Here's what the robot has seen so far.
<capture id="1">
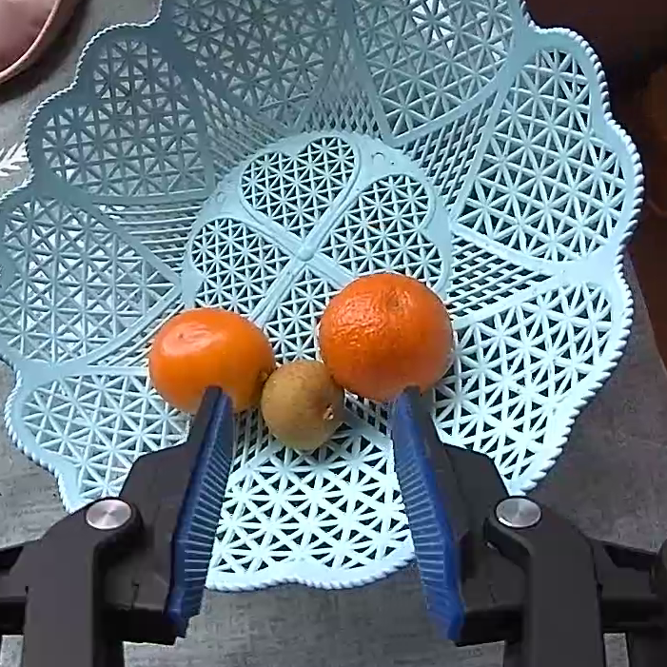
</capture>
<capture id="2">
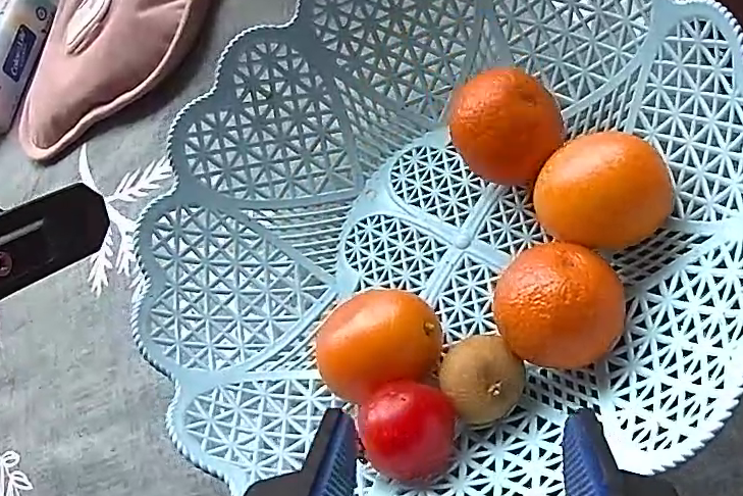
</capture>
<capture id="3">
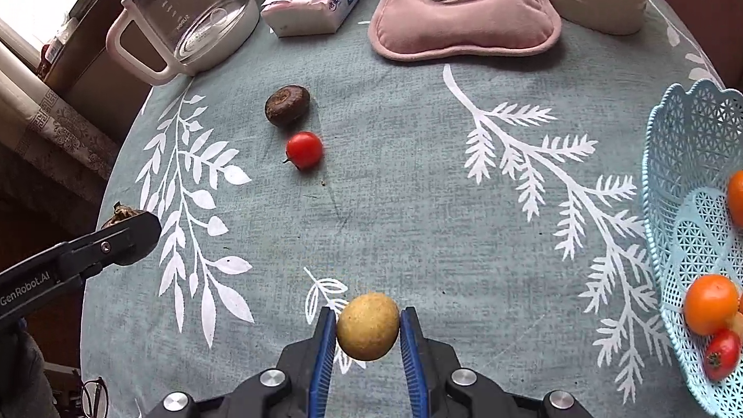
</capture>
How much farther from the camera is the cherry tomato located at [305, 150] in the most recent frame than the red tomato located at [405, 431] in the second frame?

6.1 cm

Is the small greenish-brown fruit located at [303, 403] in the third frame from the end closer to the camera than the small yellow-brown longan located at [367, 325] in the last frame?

No

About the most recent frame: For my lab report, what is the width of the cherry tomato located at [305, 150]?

2.9 cm

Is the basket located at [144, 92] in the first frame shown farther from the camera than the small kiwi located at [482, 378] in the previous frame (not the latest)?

Yes

